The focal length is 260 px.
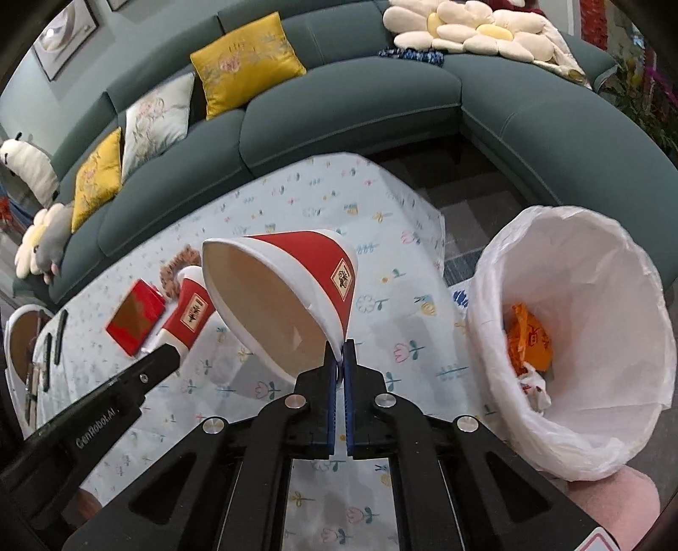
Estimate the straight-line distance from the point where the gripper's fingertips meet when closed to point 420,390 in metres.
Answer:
0.08

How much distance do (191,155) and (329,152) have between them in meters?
0.44

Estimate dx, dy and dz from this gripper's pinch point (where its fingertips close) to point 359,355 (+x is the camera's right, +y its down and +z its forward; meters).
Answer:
(0.013, 0.019, 0.072)

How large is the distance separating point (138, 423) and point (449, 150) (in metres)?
1.22

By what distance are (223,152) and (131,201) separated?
0.41 meters

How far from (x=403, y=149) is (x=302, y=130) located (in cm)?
55.3

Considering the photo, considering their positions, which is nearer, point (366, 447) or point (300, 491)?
point (366, 447)

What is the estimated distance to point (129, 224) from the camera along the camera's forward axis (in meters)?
0.68

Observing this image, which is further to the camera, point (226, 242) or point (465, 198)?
point (465, 198)

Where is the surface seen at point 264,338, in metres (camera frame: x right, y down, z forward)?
(-0.041, 0.029, 0.137)

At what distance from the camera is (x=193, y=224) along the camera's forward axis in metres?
0.36

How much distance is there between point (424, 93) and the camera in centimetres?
58.3

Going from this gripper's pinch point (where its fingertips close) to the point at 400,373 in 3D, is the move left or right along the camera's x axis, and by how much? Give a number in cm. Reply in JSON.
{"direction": "right", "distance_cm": 4.3}

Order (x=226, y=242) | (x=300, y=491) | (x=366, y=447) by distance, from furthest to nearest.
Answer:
(x=300, y=491) > (x=226, y=242) > (x=366, y=447)

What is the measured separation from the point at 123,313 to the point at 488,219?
3.102 ft

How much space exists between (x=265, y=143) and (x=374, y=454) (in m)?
0.75

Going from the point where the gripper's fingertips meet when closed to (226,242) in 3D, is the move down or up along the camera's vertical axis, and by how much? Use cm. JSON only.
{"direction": "up", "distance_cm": 5.4}

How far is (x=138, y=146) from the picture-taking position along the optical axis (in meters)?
0.73

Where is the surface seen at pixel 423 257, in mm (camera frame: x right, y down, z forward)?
(74, -25, 229)

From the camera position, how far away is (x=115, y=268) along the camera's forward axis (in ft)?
1.27

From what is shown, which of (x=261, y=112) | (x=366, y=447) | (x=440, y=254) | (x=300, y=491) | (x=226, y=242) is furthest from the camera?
(x=261, y=112)

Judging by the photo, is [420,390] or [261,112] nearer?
[420,390]

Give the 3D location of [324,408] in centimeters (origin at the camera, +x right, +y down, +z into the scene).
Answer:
(-0.5, 4.0, 7.8)

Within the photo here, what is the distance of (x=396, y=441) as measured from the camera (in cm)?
6.3

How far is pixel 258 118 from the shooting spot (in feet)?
2.15

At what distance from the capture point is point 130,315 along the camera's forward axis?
255 mm

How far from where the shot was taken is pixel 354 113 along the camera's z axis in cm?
60.9
